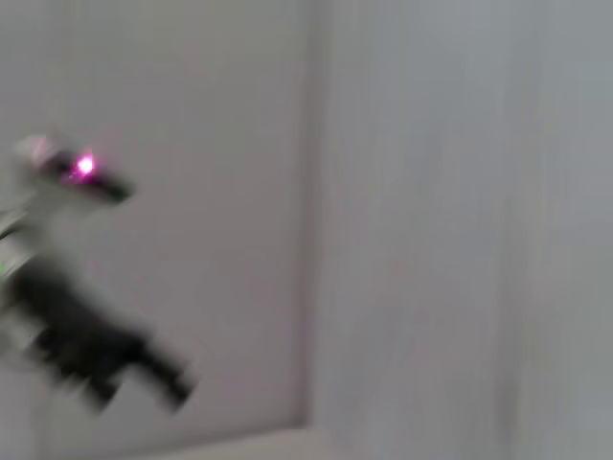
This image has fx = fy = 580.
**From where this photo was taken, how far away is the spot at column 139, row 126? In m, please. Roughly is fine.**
0.77 m

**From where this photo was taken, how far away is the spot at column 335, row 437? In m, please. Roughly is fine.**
0.86 m

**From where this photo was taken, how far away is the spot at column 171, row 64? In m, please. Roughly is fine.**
0.78 m

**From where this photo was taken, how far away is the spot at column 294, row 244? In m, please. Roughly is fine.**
0.87 m

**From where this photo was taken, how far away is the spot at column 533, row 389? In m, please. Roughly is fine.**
0.55 m

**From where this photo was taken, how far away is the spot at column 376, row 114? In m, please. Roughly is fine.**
0.81 m

